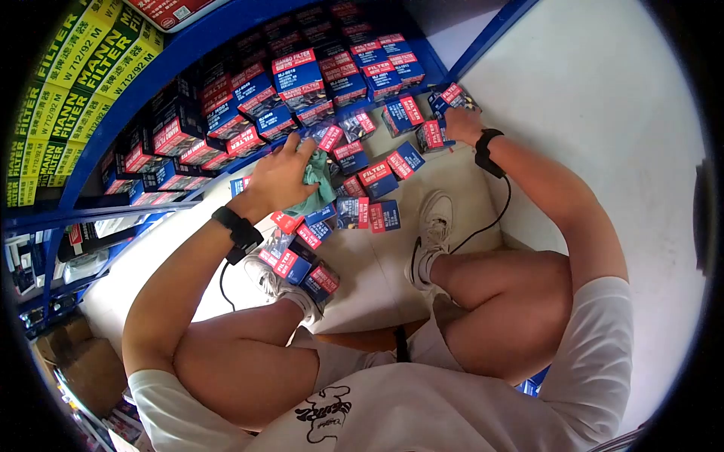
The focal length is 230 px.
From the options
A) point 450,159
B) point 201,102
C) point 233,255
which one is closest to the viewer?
point 233,255

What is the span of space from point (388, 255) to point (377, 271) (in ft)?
0.184

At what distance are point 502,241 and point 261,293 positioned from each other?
30.30 inches

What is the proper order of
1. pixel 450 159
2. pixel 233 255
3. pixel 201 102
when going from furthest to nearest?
pixel 450 159, pixel 201 102, pixel 233 255

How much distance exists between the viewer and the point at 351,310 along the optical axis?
683mm

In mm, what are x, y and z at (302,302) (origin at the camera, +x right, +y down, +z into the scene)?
(-145, 223, 566)

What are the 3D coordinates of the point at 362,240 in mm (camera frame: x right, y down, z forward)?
(11, 66, 666)

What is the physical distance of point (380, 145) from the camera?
25.41 inches

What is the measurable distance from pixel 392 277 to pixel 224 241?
0.525m

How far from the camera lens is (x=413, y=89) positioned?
533 millimetres

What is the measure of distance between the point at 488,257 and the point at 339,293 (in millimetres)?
474

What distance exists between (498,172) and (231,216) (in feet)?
1.464

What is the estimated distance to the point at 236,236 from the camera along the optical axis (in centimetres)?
28.5

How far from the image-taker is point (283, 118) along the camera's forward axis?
1.462ft

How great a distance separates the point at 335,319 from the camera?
68.8cm

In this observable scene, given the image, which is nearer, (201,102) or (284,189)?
(284,189)

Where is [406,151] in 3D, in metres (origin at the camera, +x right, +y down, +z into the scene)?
(0.117, -0.159, 0.541)

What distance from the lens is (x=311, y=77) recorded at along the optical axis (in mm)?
332

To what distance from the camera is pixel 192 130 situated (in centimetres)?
37.6

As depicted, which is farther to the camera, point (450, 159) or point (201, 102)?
point (450, 159)

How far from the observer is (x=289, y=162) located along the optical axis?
1.093 feet

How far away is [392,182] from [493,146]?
0.917 ft

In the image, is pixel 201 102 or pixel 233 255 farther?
pixel 201 102
